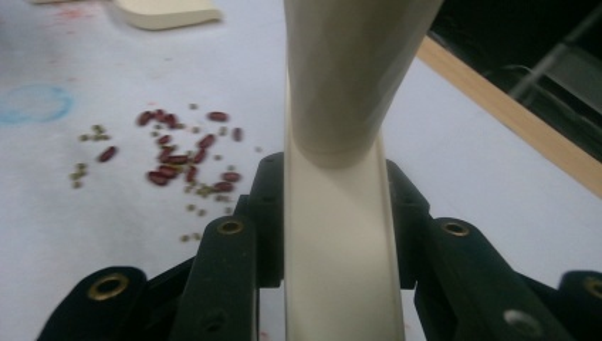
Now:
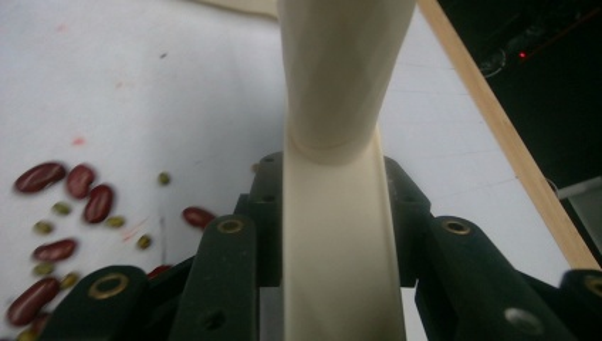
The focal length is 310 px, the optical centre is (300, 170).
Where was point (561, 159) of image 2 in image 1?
[525, 43]
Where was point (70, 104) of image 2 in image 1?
[139, 91]
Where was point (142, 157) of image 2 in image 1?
[180, 102]
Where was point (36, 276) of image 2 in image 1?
[161, 149]
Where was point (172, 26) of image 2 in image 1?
[165, 44]
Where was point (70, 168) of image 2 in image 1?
[153, 113]
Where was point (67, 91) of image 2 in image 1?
[136, 87]
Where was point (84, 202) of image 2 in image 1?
[165, 123]
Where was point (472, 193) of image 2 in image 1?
hidden
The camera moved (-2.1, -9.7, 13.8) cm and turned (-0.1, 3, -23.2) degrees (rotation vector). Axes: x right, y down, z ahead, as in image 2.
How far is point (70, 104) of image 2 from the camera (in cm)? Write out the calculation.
In image 1: (139, 91)
Lens distortion: small
Corrected for the turn = (139, 91) rotated by (0.1, -3, 23.2) degrees = (164, 27)
Shift in x = 164 − 70 = 94 px
Pixels from centre = 164 − 300 = -136 px
Depth = (focal length × move right − pixels from centre × move ahead) / shift = (310 × (-2.1) − (-136) × 13.8) / 94 = (-651 − (-1876.8)) / 94 = 1225.8 / 94 = 13.0 cm
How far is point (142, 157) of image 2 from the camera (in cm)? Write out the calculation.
In image 1: (180, 102)
Lens distortion: small
Corrected for the turn = (180, 102) rotated by (0.1, -3, 23.2) degrees = (199, 54)
Shift in y = 54 − 157 = -103 px
Pixels from centre = 54 − 170 = -116 px
Depth = (focal length × move down − pixels from centre × move ahead) / shift = (310 × (-9.7) − (-116) × 13.8) / (-103) = (-3007 − (-1600.8)) / (-103) = -1406.2 / (-103) = 13.7 cm
